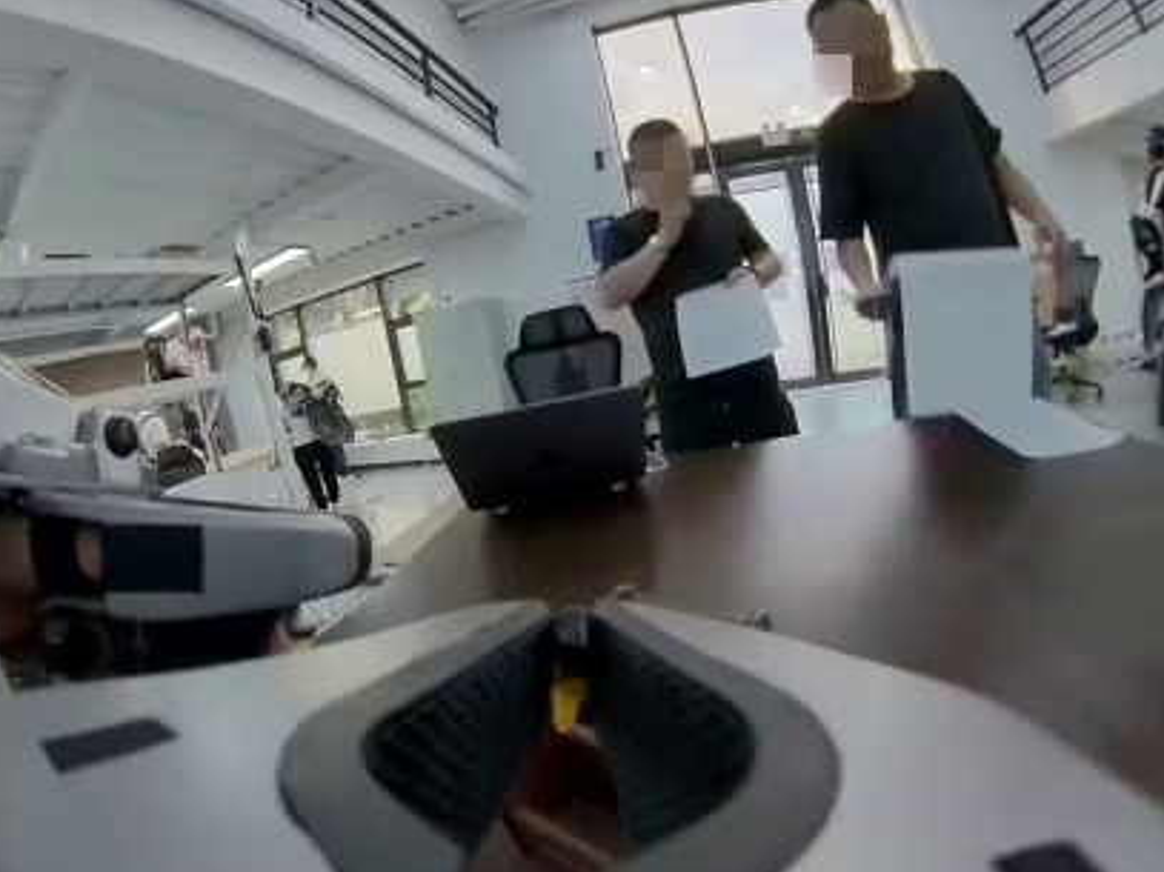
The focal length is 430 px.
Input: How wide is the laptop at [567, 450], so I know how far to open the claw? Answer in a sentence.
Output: It measures about 0.283 m.
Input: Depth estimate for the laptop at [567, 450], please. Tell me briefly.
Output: About 0.617 m.
